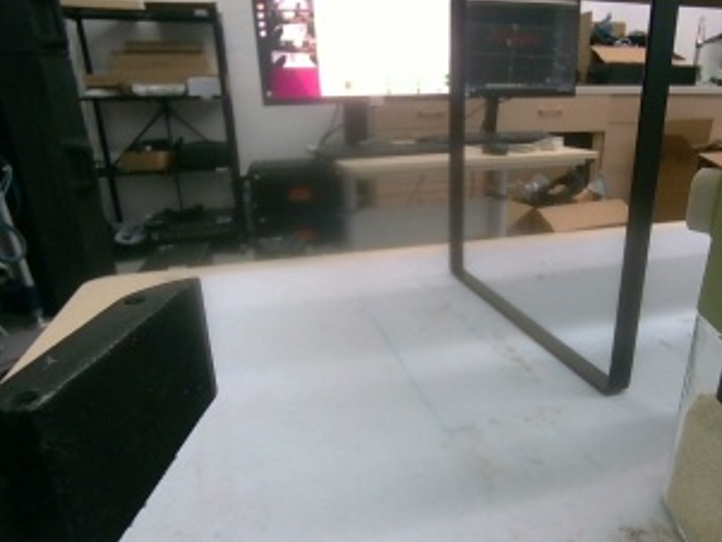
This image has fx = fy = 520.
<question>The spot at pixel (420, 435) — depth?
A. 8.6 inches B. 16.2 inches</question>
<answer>A.</answer>
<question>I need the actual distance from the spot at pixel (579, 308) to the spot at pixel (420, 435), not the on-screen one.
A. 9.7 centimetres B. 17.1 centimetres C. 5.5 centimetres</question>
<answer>B.</answer>
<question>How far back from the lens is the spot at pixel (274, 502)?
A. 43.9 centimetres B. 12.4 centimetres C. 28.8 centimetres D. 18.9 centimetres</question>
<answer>D.</answer>
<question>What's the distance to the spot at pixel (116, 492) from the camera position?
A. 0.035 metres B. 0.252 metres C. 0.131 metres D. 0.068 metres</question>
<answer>D.</answer>
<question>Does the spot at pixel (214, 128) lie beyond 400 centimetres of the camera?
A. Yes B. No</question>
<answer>B.</answer>
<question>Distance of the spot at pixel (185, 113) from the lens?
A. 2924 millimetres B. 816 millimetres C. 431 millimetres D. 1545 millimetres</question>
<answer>A.</answer>
